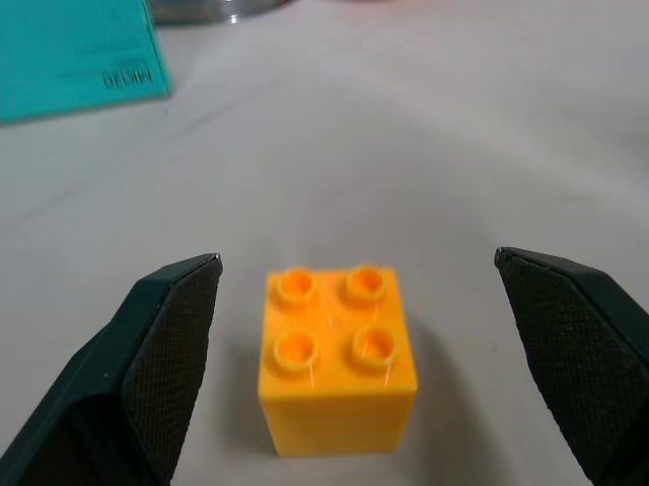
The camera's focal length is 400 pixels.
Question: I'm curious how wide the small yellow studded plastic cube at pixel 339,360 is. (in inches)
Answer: roughly 1.3 in

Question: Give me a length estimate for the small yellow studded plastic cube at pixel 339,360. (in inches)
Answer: close to 1.8 in

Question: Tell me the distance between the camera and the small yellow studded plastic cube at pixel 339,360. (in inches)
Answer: It's roughly 3.3 in from the lens.

